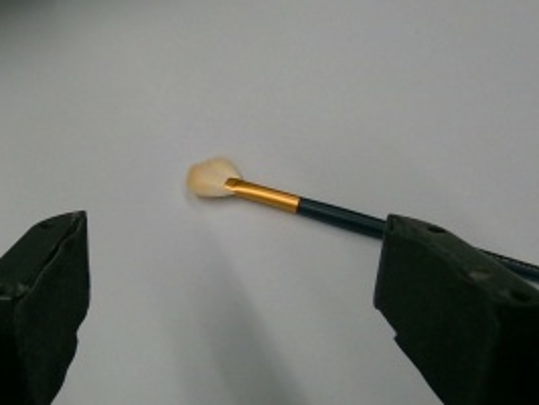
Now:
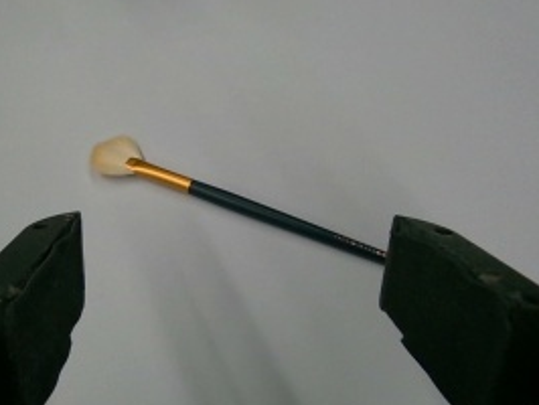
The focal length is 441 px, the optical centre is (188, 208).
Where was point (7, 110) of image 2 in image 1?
[98, 140]
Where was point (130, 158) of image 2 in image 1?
[229, 179]
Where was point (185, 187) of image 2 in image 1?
[293, 205]
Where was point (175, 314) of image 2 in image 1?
[294, 345]
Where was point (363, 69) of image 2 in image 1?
[478, 74]
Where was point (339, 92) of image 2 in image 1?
[454, 98]
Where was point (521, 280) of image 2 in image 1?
on the gripper
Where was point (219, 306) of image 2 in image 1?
[346, 335]
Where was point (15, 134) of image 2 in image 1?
[106, 163]
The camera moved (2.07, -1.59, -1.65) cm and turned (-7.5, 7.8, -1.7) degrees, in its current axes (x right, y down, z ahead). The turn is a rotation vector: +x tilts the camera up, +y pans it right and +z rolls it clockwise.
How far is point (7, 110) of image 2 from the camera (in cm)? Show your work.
In image 1: (98, 140)
Lens distortion: small
Without the rotation = (98, 140) rotated by (7.5, -7.8, 1.7) degrees = (32, 72)
Shift in y = 72 − 110 = -38 px
Pixels from centre = 72 − 208 = -136 px
Depth = (focal length × move down − pixels from centre × move ahead) ÷ shift = (441 × (-1.59) − (-136) × (-1.65)) ÷ (-38) = (-701.19 − 224.4) ÷ (-38) = -925.59 ÷ (-38) = 24.4 cm
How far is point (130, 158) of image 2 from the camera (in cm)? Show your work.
In image 1: (229, 179)
Lens distortion: small
Without the rotation = (229, 179) rotated by (7.5, -7.8, 1.7) degrees = (171, 121)
Shift in x = 171 − 130 = 41 px
Pixels from centre = 171 − 188 = -17 px
Depth = (focal length × move right − pixels from centre × move ahead) ÷ shift = (441 × 2.07 − (-17) × (-1.65)) ÷ 41 = (912.87 − 28.05) ÷ 41 = 884.82 ÷ 41 = 21.6 cm
